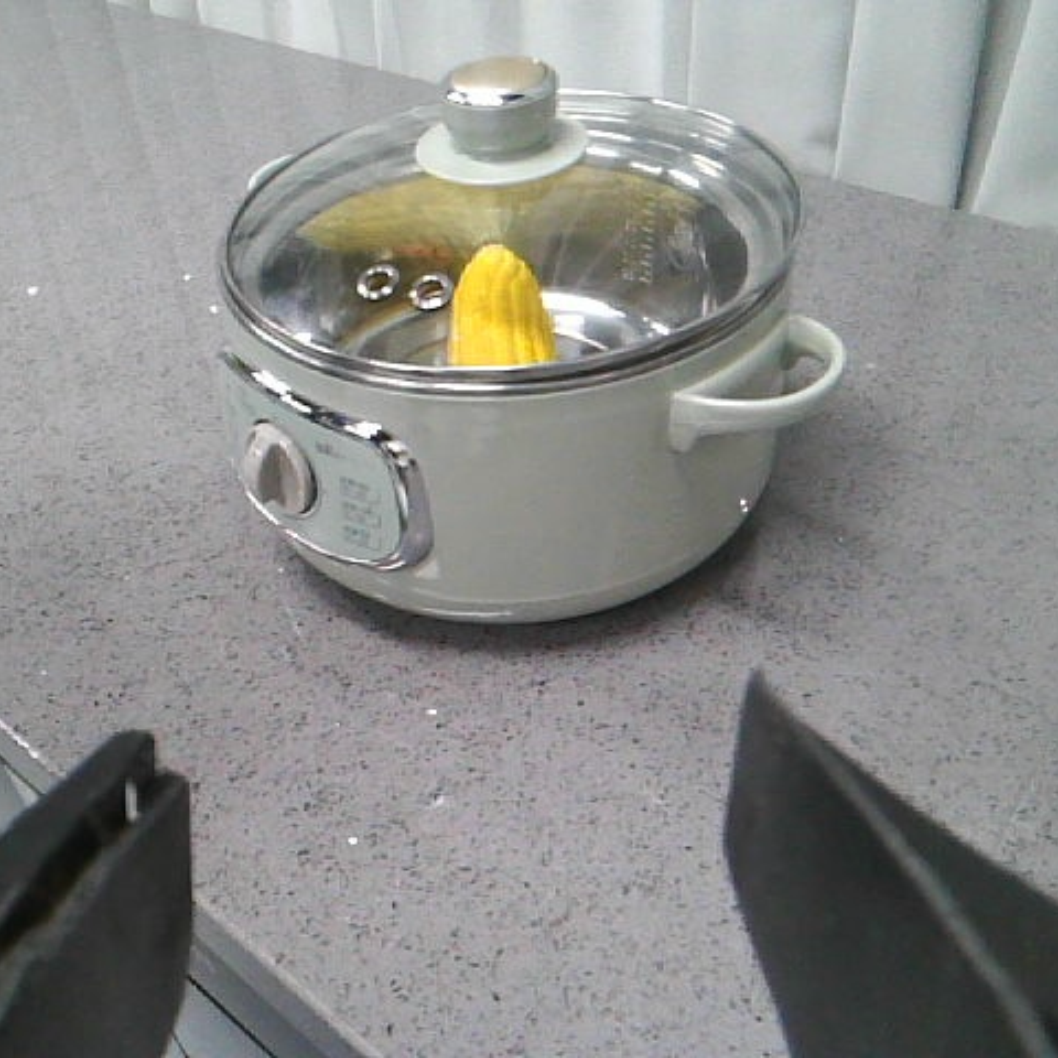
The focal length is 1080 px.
Query: Compared to the yellow corn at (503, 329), is the pot at (463, 490) down or up on screen?
Result: Down
Query: is the pot at (463, 490) less than 100 mm across
(yes/no)
Result: No
Query: In the image, does the lid appear up or down from the pot at (463, 490)?
Result: Up
